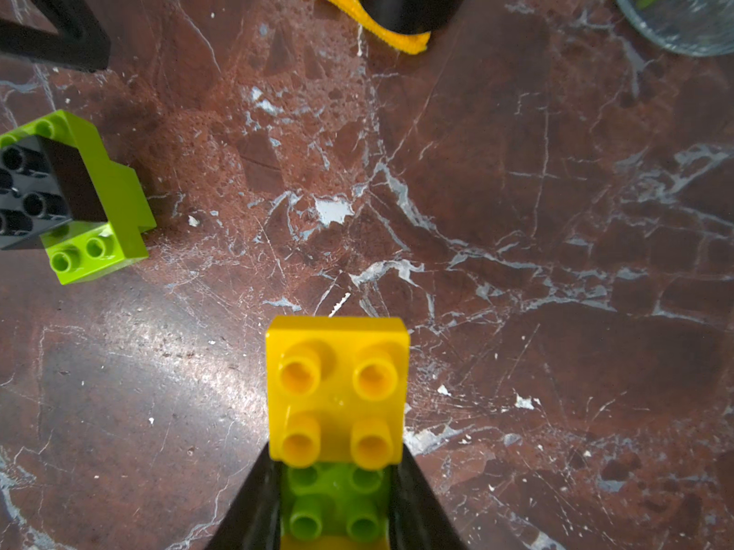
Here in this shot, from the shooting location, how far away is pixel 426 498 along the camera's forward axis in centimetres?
7.1

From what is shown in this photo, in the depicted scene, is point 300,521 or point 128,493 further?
point 128,493

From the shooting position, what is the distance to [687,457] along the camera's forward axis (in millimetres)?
216

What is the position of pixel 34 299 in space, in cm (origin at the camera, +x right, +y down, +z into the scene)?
(-19.1, 1.3, 15.6)

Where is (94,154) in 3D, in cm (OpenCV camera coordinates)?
(-12.4, -5.1, 12.7)

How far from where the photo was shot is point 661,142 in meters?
0.192

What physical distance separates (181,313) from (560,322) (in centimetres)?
22.2

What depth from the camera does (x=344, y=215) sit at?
0.174 metres

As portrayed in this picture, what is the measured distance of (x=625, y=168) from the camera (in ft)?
0.626

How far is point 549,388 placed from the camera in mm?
200

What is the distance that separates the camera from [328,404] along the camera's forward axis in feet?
0.242

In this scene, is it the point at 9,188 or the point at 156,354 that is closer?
the point at 9,188

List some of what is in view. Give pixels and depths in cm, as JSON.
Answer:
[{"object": "table", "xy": [521, 239], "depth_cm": 18.8}]

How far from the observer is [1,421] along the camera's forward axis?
160mm

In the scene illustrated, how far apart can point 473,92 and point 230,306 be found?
0.574ft

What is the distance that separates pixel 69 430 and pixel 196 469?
0.256ft

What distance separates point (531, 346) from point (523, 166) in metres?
0.098

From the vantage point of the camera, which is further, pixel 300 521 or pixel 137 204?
pixel 137 204
